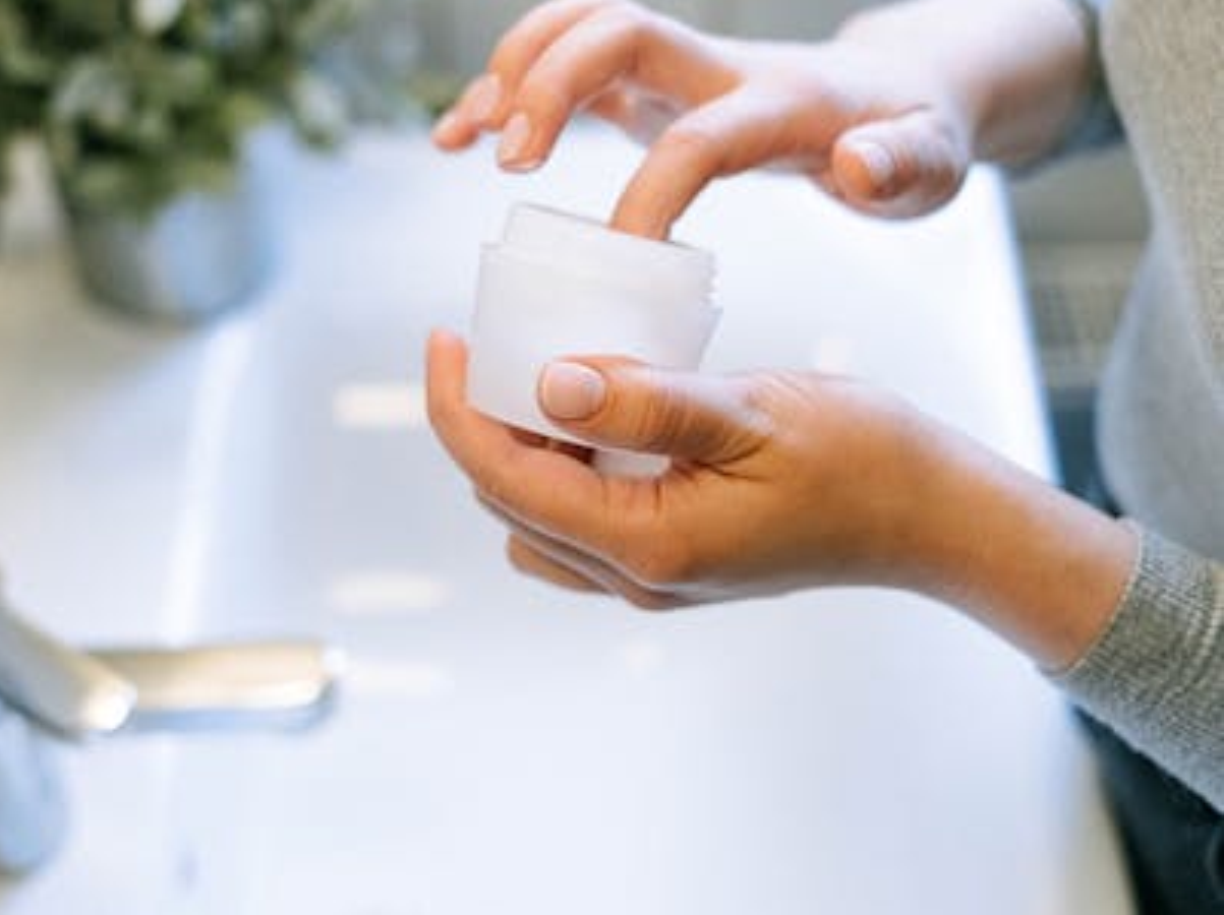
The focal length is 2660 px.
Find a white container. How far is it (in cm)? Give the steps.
Position in the image: (581, 312)
Edge pixels: (471, 343), (712, 276)
Span in the image = sqrt((712 - 471)^2 + (343 - 276)^2) = 250 px
Real span: about 6.7 cm
Depth = focal length * real span / span in the image = 2660 * 6.7 / 250 = 71.3 cm
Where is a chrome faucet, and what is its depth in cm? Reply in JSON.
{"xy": [44, 699], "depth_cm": 83.5}
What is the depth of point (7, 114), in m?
1.034
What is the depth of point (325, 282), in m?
1.120
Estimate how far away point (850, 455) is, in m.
0.718
